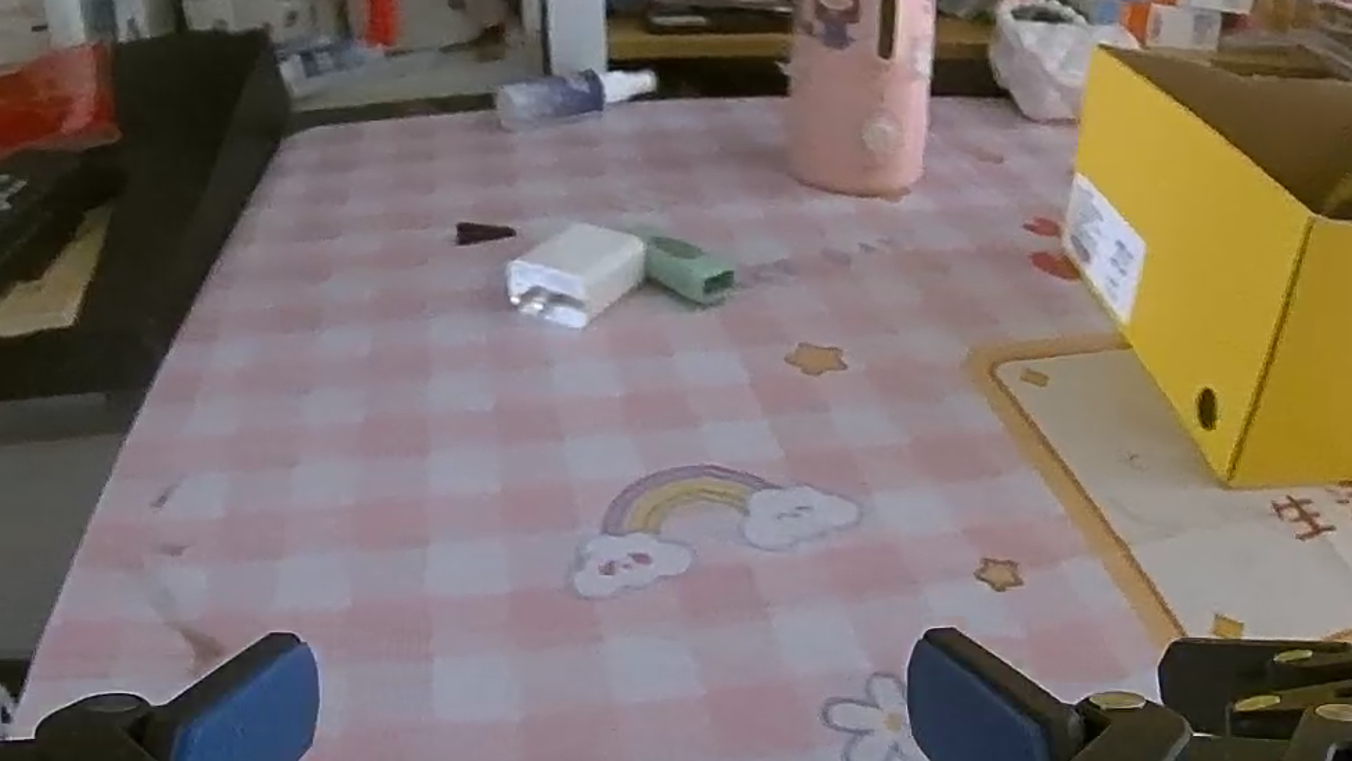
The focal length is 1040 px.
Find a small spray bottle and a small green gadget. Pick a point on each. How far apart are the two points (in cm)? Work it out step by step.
Small spray bottle: at (572, 94), depth ≈ 69.2 cm
Small green gadget: at (680, 268), depth ≈ 47.7 cm
Difference in the image plane ≈ 16.0 cm
Depth difference = 69.2 − 47.7 = 21.5 cm
Straight-line distance = √(difference in the image plane² + depth difference²) = √(16.0² + 21.5²) = 26.8 cm
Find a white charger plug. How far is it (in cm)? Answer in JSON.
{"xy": [572, 272], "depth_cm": 46.2}
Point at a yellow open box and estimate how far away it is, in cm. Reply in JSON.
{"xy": [1347, 257], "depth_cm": 29.8}
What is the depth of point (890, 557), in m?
0.340
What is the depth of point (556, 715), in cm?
28.9
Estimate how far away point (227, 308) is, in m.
0.497
